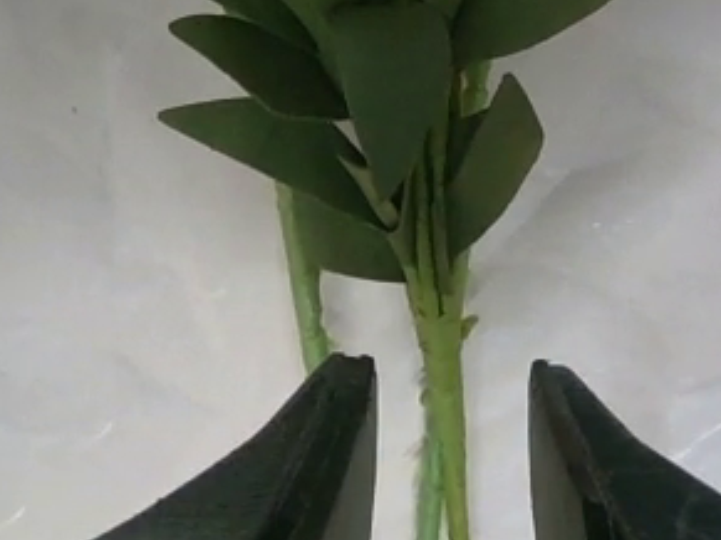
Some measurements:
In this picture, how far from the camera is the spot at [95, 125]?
0.164 meters

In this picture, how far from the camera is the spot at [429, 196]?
0.144 meters

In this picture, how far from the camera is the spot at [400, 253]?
0.158 meters

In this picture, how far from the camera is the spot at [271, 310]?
0.182 meters

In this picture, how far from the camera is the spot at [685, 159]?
0.174 meters

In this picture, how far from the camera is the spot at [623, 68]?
0.165 meters

